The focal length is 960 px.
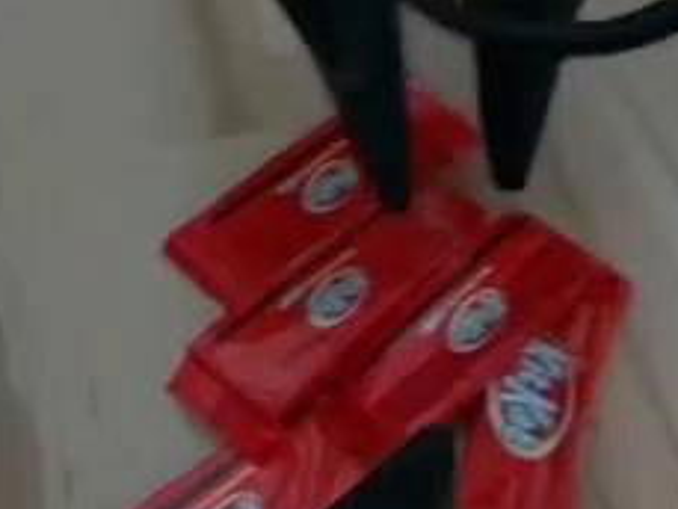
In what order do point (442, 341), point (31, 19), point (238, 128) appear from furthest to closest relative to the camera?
1. point (31, 19)
2. point (238, 128)
3. point (442, 341)

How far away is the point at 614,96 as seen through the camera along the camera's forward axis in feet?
0.983

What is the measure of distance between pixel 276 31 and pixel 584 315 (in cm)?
13.9

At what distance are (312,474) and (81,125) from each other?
0.445 ft

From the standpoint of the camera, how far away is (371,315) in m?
0.247

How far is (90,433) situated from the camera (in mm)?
255

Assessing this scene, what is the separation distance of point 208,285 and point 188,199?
32mm

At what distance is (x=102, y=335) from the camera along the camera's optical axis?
268 millimetres

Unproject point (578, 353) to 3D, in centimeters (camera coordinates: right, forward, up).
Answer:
(6.3, 24.6, -2.6)

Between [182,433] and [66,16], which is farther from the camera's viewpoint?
[66,16]

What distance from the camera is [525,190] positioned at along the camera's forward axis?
28.4cm

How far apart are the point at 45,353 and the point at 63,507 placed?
4.3cm

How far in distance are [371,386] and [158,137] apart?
110mm

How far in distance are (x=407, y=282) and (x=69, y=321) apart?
9.3 centimetres

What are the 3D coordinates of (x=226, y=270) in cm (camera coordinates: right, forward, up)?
(-3.0, 26.8, -0.5)

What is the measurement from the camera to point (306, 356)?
241 mm

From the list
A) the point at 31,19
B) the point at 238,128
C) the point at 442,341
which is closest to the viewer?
the point at 442,341

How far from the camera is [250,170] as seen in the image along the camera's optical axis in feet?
0.960

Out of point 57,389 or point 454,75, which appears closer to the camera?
point 57,389

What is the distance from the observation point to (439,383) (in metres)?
0.238

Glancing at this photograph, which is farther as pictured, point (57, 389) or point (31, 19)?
point (31, 19)

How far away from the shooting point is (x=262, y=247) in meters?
0.269

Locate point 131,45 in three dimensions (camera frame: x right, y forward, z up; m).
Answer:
(-0.064, 0.319, 0.066)
